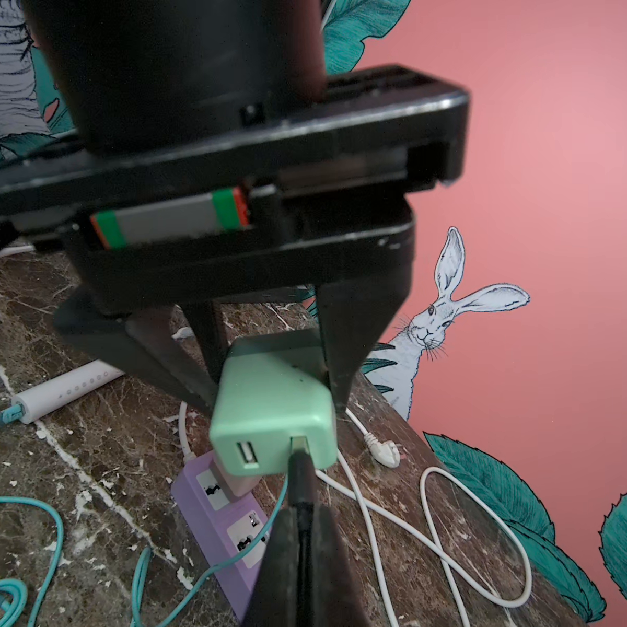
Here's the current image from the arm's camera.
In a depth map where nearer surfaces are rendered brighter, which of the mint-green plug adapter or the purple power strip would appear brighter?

The mint-green plug adapter

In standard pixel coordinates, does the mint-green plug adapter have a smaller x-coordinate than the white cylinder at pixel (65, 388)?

No

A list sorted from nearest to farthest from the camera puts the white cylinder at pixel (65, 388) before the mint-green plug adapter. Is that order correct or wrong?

Wrong

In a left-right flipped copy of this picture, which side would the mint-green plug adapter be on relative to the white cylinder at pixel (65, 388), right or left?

Left

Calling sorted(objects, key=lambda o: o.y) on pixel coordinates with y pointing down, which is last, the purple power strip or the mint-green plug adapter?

The purple power strip

